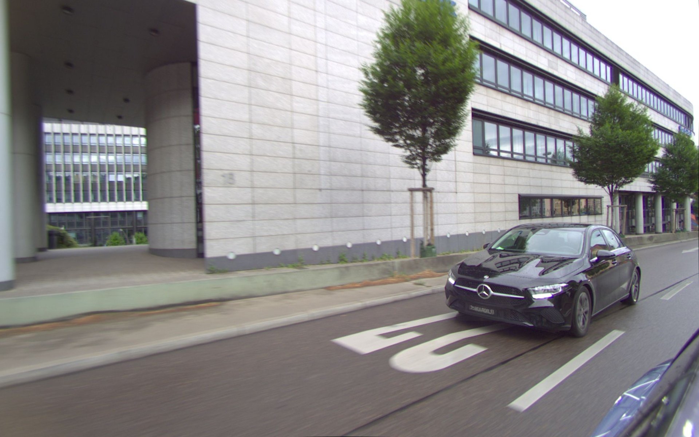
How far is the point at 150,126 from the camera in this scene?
1502cm

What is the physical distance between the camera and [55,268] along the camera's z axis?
37.5 ft

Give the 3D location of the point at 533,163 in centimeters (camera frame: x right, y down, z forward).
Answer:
(1166, -301, 2229)

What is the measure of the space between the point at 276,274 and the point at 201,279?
1.98 meters

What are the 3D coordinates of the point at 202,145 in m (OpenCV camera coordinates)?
(-4.08, -1.91, 10.37)

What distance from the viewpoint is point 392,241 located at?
14.8 m

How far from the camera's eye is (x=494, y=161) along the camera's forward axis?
19669 mm

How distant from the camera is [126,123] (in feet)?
74.9

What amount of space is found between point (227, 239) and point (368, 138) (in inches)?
264

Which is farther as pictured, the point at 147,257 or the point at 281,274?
the point at 147,257

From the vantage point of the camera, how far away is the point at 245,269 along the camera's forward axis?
11015 mm

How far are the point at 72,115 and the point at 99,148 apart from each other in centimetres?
6117

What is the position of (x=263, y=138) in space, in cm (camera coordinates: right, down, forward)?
(-260, -233, 1160)

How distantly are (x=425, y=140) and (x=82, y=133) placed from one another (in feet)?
274

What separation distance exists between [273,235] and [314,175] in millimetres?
2491

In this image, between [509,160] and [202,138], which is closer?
[202,138]

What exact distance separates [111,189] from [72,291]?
3050 inches

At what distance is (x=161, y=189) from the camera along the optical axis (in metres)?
14.6

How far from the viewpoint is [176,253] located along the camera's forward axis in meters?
14.3

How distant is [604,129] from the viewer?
18715mm

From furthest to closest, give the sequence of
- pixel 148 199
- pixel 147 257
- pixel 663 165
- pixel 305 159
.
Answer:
pixel 663 165
pixel 148 199
pixel 147 257
pixel 305 159

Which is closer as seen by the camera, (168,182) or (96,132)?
(168,182)

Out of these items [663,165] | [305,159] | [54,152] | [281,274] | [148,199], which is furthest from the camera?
[54,152]
